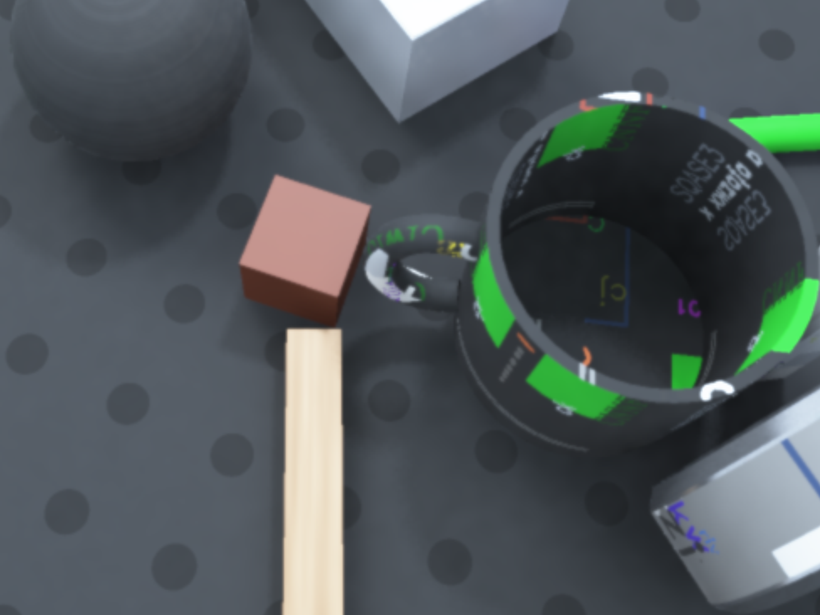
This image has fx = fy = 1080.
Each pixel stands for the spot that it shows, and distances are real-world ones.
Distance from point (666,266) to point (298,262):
4.5 inches
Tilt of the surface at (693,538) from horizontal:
82°
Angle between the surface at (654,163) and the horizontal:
89°
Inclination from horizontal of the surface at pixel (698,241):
88°
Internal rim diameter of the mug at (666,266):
2.9 inches
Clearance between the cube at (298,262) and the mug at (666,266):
0.2 inches
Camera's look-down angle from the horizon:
71°
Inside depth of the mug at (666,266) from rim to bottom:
2.7 inches
